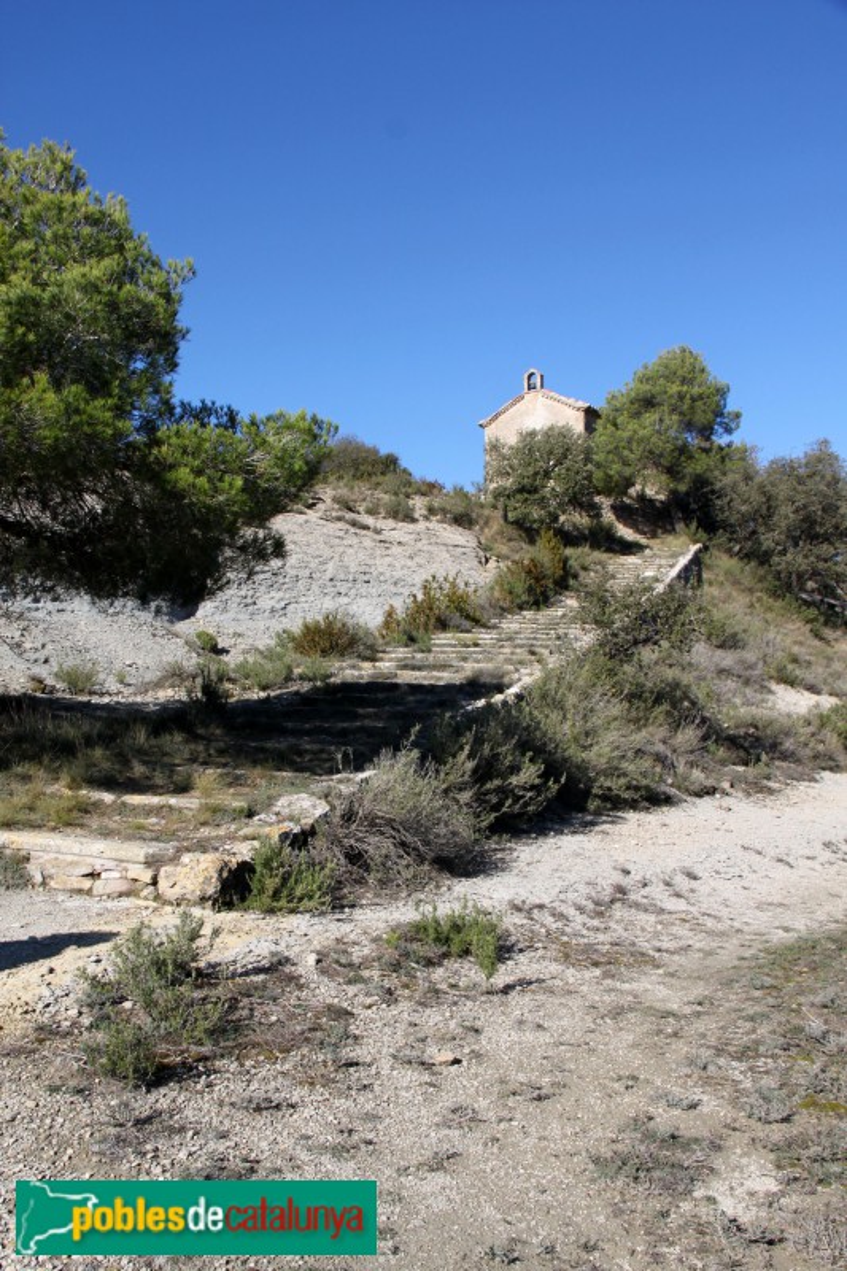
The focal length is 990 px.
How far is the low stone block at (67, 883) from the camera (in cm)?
699.2
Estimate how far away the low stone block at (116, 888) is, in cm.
691.8
